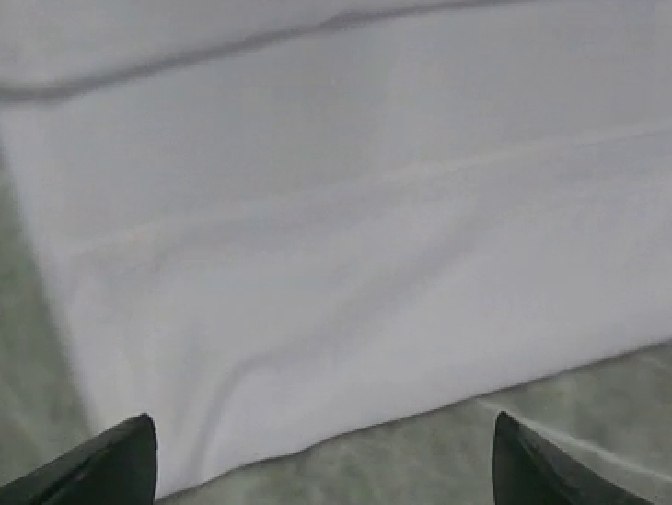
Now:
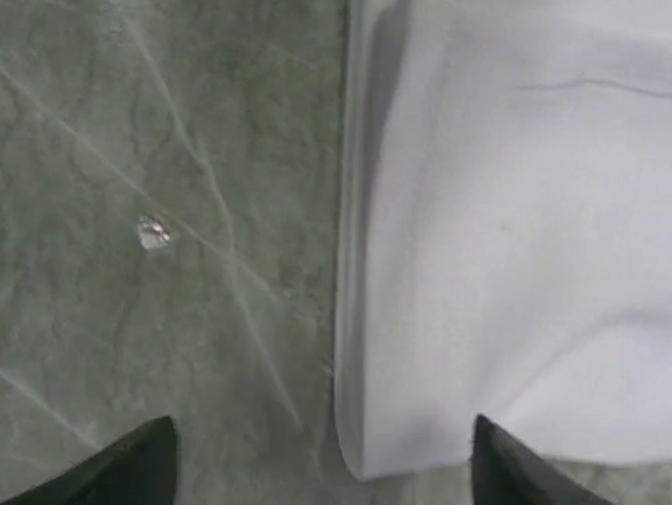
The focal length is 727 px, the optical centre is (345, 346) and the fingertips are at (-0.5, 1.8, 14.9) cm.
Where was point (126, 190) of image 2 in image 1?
out of view
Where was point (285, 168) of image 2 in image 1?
[34, 356]
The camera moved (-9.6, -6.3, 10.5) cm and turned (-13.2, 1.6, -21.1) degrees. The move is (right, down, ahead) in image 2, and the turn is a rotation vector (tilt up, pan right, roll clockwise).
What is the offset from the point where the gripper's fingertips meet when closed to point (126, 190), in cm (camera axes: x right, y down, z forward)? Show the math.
Same point in image 1: out of view, so can't triangulate
Depth ~ 15.4 cm
Right of the camera = (x - centre x) * depth / focal length = (126 - 345) * 15.4 / 727 = -4.6 cm
Down from the camera = (y - centre y) * depth / focal length = (190 - 346) * 15.4 / 727 = -3.3 cm
Offset = (right, down, depth) - fingertips = (-4.6, -3.3, 15.4) - (-0.5, 1.8, 14.9) = (-4.1, -5.1, 0.5) cm
If I closed now, would that point be between the fingertips? no
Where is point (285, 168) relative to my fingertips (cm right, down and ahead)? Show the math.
Same point in image 1: (34, 356)
Lens distortion: small
Without the rotation = (34, 356) rotated by (13.2, -1.6, 21.1) degrees = (46, 64)
Parallax in x = 46 - 285 = -239 px
Pixels from centre = 46 - 345 = -299 px
Depth = (focal length * move right - pixels from centre * move ahead) / parallax = (727 * (-9.6) - (-299) * 10.5) / (-239) = (-6979.2 - (-3139.5)) / (-239) = -3839.7 / (-239) = 16.1 cm
Right of the camera = (x - centre x) * depth / focal length = (285 - 345) * 16.1 / 727 = -1.3 cm
Down from the camera = (y - centre y) * depth / focal length = (168 - 346) * 16.1 / 727 = -3.9 cm
Offset = (right, down, depth) - fingertips = (-1.3, -3.9, 16.1) - (-0.5, 1.8, 14.9) = (-0.8, -5.7, 1.2) cm
If I closed now, would that point be between the fingertips? no
